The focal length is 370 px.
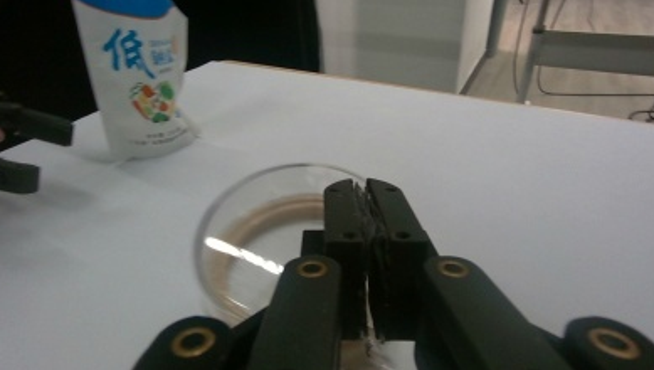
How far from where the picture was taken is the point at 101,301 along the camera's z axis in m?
0.248

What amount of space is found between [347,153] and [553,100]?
188.1 cm

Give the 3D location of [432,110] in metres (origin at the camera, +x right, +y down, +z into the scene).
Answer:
(0.126, -0.089, 0.433)

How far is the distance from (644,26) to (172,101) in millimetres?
3330

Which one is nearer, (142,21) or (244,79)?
(142,21)

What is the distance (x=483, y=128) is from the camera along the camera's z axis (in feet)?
1.280

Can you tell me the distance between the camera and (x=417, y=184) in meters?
0.323

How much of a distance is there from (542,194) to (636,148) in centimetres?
12.5

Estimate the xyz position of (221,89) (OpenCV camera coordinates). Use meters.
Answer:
(-0.154, -0.139, 0.534)

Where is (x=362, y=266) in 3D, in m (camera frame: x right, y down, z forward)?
(0.008, 0.018, 0.082)

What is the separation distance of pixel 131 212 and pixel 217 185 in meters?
0.077

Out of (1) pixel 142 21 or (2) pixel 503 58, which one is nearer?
(1) pixel 142 21

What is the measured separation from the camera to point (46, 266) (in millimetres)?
279

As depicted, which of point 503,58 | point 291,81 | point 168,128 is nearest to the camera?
point 168,128

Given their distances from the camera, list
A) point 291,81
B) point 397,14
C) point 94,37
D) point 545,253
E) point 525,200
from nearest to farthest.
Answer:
point 545,253
point 525,200
point 94,37
point 291,81
point 397,14

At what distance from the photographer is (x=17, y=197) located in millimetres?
357

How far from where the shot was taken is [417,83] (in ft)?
5.876

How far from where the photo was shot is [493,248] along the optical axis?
0.257m

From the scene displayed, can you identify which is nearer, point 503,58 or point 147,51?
point 147,51

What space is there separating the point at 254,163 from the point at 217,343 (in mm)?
327

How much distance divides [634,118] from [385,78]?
113.3 cm

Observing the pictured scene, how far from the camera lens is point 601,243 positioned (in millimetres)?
252

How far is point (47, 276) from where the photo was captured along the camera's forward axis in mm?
270
